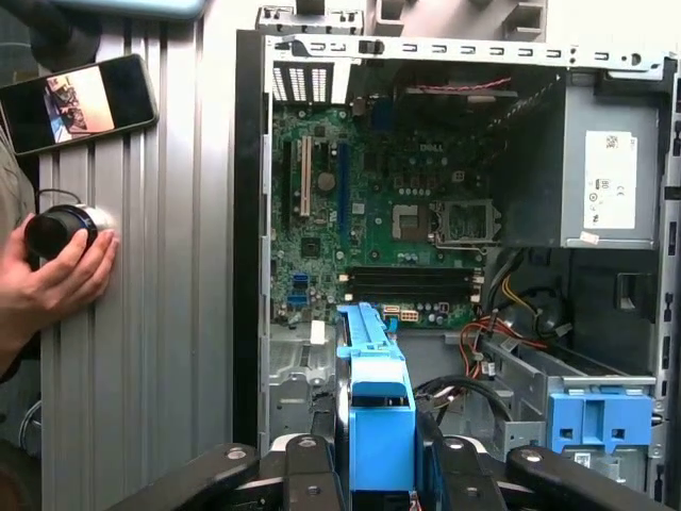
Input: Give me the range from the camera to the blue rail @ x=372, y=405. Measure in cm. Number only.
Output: 13.9
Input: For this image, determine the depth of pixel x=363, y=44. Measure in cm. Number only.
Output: 30.9
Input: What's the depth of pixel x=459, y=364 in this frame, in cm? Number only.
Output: 49.2
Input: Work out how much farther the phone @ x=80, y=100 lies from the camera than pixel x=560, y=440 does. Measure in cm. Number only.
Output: 12.6
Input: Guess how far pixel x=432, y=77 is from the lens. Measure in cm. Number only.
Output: 32.7
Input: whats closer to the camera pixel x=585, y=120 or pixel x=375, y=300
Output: pixel x=585, y=120
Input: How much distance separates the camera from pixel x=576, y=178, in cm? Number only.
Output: 33.4
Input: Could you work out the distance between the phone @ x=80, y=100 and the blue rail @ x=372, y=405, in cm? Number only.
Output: 49.0
